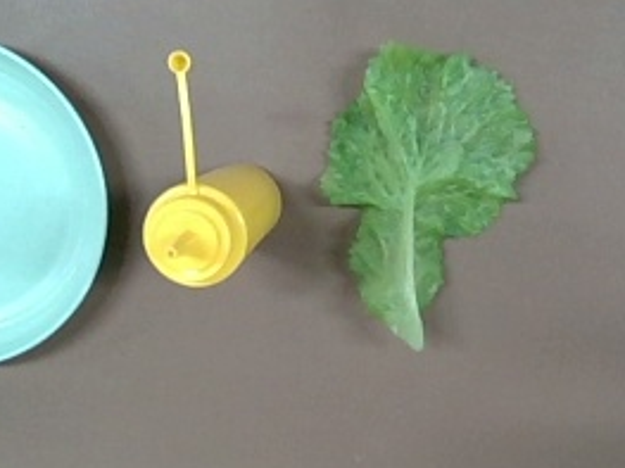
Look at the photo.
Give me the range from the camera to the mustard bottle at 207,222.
The camera is separated from the mustard bottle at 207,222 by 41.0 cm.
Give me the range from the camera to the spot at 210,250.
The camera is separated from the spot at 210,250 by 41.2 cm.
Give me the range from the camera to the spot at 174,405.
The camera is separated from the spot at 174,405 by 58.2 cm.
